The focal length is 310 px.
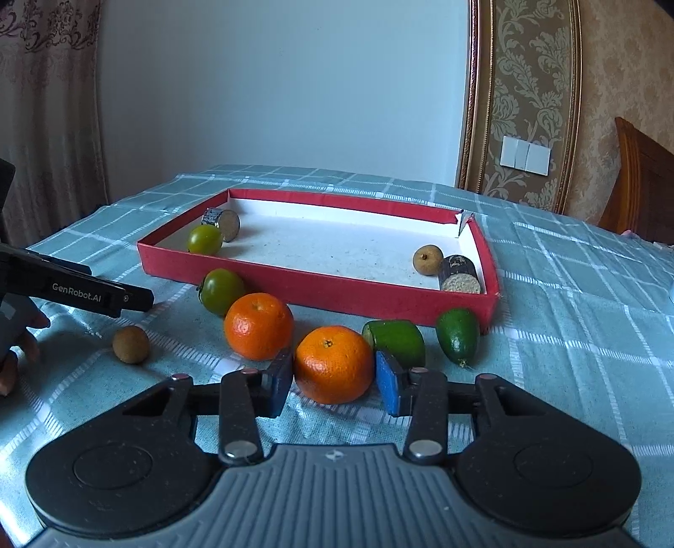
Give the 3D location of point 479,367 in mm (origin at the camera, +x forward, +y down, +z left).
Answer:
(190, 58, -97)

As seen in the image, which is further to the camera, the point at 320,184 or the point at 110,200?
the point at 110,200

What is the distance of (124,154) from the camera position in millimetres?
899

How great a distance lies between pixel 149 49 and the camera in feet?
2.325

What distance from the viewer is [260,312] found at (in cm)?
18.5

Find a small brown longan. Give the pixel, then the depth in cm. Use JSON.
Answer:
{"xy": [428, 259], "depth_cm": 27.9}

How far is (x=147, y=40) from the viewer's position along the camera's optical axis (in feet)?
2.265

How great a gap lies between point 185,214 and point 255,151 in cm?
66.5

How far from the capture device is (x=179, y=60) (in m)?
0.747

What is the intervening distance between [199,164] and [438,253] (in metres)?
0.921

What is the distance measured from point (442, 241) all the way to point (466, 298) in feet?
0.555

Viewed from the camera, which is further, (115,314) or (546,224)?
(546,224)

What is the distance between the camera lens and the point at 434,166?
88.0 cm

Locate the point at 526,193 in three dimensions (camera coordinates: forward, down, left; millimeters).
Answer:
(811, -268, -592)

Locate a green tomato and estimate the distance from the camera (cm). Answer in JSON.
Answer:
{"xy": [204, 239], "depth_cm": 28.5}

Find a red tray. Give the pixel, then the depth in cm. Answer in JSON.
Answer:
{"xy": [320, 291], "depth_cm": 22.9}

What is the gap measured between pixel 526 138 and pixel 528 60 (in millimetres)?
249

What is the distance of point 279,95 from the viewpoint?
2.661 feet

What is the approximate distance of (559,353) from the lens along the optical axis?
0.651 feet

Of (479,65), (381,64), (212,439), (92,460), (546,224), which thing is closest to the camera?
(92,460)
